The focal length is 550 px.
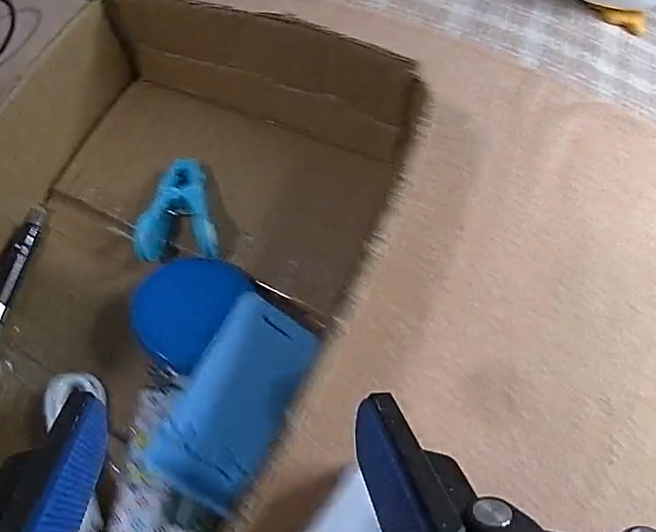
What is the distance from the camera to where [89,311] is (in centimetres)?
22.8

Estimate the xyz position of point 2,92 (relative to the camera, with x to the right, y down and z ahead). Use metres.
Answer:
(-0.201, -0.111, 0.289)

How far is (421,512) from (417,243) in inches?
6.80

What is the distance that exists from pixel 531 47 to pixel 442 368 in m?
0.201

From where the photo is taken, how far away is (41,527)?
7.0 cm

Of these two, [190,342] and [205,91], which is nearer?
[190,342]

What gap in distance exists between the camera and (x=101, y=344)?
0.727 ft

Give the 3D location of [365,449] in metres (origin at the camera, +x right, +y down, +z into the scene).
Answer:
(0.009, 0.039, 0.113)

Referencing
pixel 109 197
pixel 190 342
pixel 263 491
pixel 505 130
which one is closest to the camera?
pixel 263 491

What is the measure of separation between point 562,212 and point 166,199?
18.6 centimetres

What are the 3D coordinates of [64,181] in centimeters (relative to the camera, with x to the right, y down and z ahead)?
(-13.1, -4.3, 25.1)

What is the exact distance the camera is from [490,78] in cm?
28.2

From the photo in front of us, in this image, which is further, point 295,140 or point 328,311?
point 295,140

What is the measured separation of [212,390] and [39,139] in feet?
0.491

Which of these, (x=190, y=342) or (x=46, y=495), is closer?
(x=46, y=495)

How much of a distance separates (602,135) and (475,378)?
0.153m

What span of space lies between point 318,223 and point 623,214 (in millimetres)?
156

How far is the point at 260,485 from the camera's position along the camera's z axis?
14.5 cm

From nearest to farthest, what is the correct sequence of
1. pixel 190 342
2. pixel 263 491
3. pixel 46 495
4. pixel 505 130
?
1. pixel 46 495
2. pixel 263 491
3. pixel 190 342
4. pixel 505 130

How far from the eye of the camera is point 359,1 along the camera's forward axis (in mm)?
311

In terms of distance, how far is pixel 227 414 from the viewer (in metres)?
0.189

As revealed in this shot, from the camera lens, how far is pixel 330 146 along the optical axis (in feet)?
0.846

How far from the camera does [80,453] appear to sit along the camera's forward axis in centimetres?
9.4
